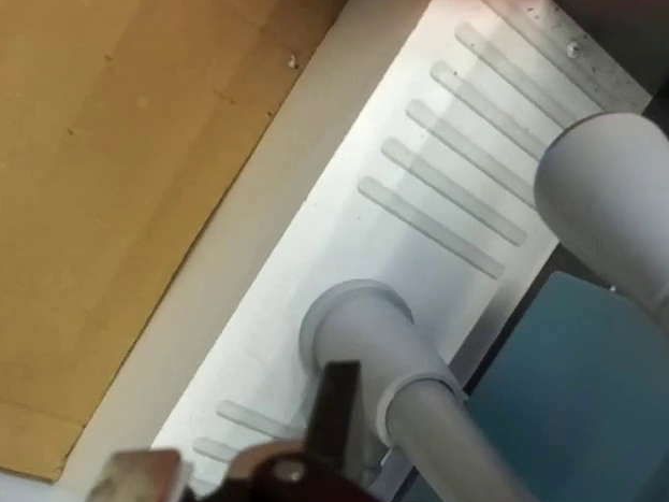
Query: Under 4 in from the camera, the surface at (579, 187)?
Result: no
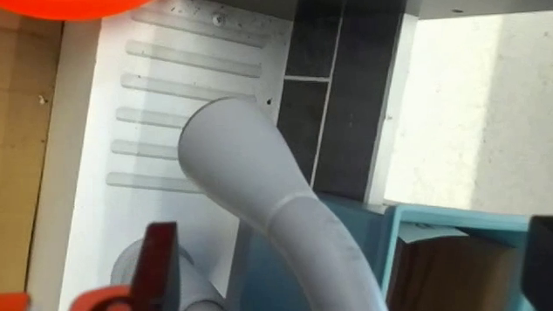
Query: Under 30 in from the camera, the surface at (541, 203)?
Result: no
